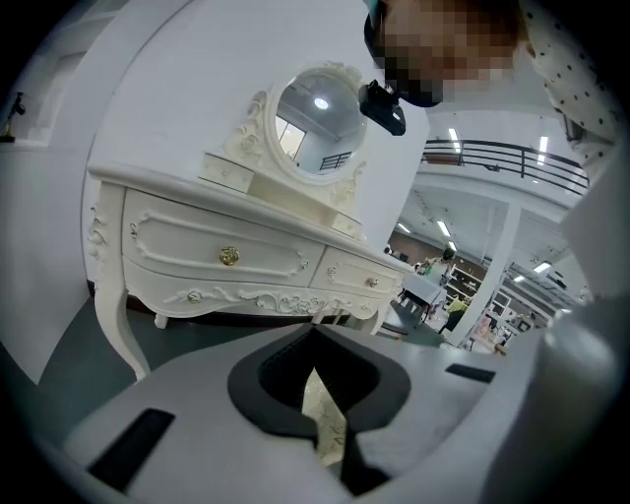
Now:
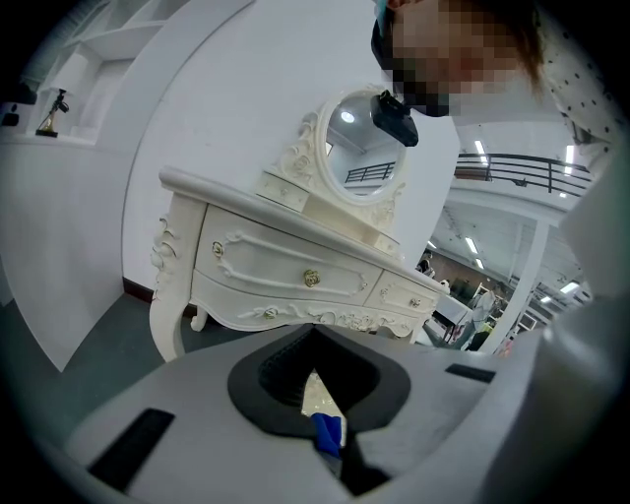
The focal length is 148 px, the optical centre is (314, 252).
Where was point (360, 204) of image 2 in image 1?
[317, 183]
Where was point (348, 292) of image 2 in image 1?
[286, 273]
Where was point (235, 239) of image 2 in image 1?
[144, 218]
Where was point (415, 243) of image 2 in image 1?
[381, 224]
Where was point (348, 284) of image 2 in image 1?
[284, 264]
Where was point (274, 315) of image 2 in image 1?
[198, 299]
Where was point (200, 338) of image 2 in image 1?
[163, 334]
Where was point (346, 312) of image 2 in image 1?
[289, 294]
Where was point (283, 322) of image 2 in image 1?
[215, 307]
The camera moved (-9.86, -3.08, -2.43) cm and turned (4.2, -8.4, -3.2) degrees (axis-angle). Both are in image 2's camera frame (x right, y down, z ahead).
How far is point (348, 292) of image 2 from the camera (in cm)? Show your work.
In image 1: (286, 273)
Lens distortion: small
Without the rotation = (286, 273) rotated by (-4.2, 8.4, 3.2) degrees = (306, 283)
Disparity in x = 306 − 348 = -42 px
Pixels from centre = 306 − 314 = -8 px
Depth = (focal length × move right − pixels from centre × move ahead) ÷ disparity = (148 × (-9.86) − (-8) × (-2.43)) ÷ (-42) = (-1459.28 − 19.44) ÷ (-42) = -1478.72 ÷ (-42) = 35.2 cm
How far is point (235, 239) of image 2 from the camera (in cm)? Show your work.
In image 1: (144, 218)
Lens distortion: too large to triangulate
Estimated depth ≈ 20.1 cm
